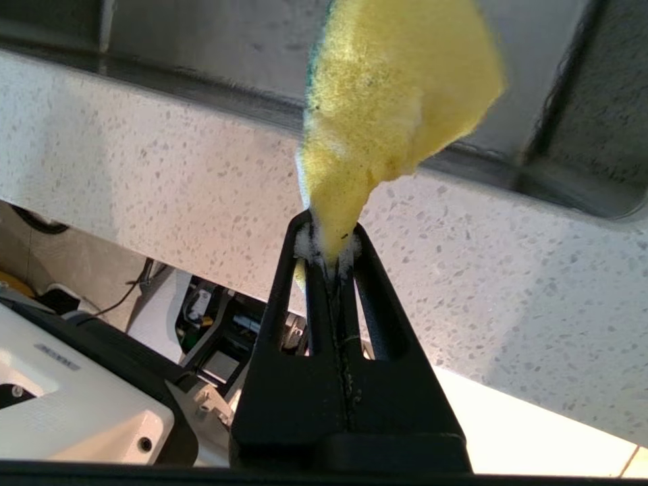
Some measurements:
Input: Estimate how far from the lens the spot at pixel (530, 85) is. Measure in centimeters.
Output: 39.9 cm, roughly.
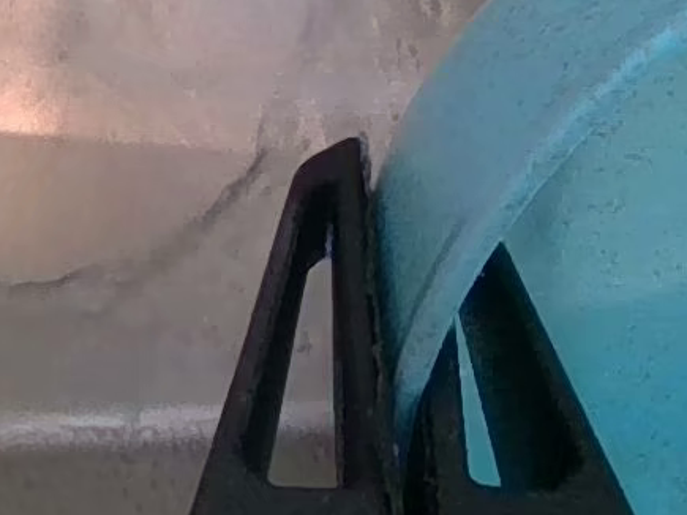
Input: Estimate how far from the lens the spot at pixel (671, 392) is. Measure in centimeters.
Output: 16.4 cm, roughly.
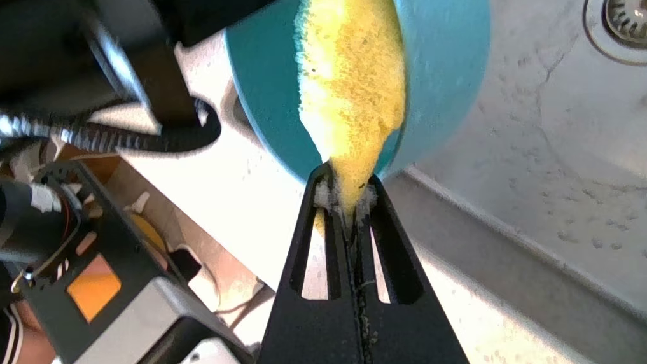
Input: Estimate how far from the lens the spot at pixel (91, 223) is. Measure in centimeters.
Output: 47.1 cm, roughly.
